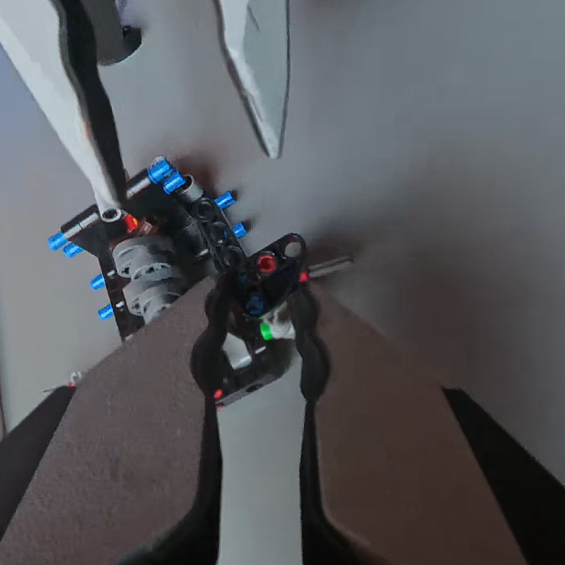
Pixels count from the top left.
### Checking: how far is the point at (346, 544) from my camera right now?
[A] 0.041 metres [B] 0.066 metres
B

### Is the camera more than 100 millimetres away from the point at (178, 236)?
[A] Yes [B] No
A

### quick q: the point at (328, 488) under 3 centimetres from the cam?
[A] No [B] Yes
A

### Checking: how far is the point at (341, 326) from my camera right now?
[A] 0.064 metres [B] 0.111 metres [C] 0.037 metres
B

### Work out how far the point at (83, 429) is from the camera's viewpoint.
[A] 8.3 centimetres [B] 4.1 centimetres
A

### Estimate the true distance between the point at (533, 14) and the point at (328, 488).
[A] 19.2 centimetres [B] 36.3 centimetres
A

